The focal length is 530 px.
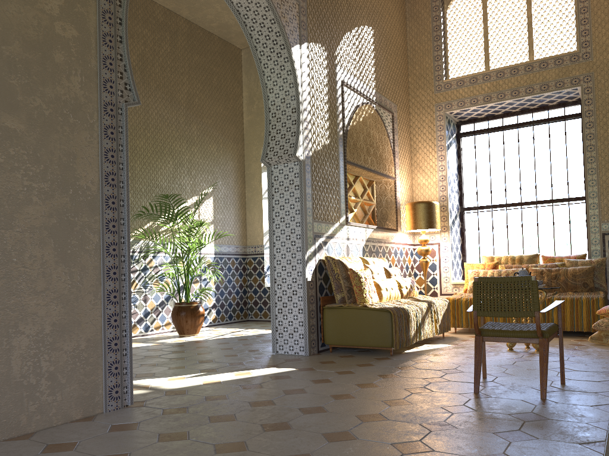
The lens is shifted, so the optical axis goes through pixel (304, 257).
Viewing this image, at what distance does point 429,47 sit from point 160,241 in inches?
305

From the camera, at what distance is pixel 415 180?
12.6m

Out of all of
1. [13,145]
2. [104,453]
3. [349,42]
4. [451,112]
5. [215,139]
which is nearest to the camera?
[104,453]

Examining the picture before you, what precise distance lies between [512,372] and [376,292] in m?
2.79

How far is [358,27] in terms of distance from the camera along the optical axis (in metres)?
10.5

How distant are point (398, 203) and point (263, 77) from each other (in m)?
4.60

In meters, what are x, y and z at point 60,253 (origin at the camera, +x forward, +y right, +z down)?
(4.80, -2.22, -0.04)

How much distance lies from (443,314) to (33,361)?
7350 mm

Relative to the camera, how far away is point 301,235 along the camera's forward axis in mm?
8345

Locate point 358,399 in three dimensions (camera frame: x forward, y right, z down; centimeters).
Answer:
(532, 54, 144)

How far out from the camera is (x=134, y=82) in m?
5.55

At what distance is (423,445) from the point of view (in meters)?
3.88

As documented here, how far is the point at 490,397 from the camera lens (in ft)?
17.3

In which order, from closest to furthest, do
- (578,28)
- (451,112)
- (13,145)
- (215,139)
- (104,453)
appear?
(104,453) → (13,145) → (578,28) → (451,112) → (215,139)

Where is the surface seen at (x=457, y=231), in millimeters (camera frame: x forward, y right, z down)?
(12701, 3694, -616)

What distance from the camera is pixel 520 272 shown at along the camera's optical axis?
8.31 metres

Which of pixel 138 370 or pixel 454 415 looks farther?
pixel 138 370

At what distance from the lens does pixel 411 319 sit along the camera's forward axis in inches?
334

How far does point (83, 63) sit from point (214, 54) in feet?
33.1

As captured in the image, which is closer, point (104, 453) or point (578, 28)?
point (104, 453)

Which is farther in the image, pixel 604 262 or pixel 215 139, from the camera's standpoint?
pixel 215 139

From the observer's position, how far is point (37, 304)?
4586 mm

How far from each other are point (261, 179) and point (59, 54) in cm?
1022
